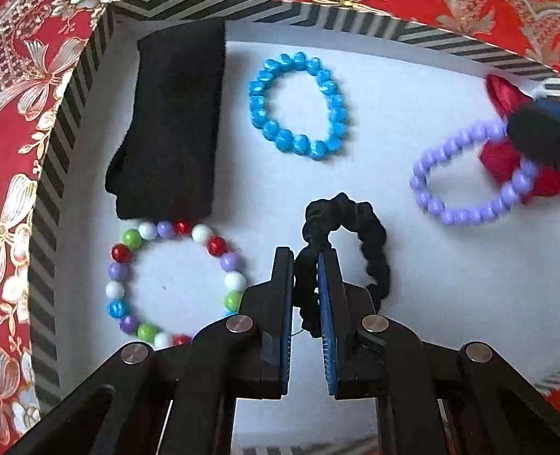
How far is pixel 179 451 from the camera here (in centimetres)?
4.8

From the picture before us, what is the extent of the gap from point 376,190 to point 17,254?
205 mm

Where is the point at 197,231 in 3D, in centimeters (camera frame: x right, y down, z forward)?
(-3.8, 0.2, 15.4)

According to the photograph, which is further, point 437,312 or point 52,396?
point 437,312

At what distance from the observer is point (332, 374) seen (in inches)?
2.93

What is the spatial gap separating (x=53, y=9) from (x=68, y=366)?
248mm

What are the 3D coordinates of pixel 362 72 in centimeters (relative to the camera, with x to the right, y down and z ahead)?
(5.1, -9.5, 19.1)

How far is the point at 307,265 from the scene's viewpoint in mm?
124

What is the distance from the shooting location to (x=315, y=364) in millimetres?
156

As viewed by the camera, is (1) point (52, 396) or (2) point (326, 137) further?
(2) point (326, 137)

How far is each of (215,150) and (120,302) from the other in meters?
0.089

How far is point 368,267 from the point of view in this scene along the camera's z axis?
165mm

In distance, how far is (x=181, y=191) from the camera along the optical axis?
0.142m

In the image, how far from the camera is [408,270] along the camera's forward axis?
17.0 cm

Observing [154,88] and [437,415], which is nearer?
[437,415]

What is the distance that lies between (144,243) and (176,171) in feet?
0.137

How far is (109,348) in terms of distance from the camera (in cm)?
14.3
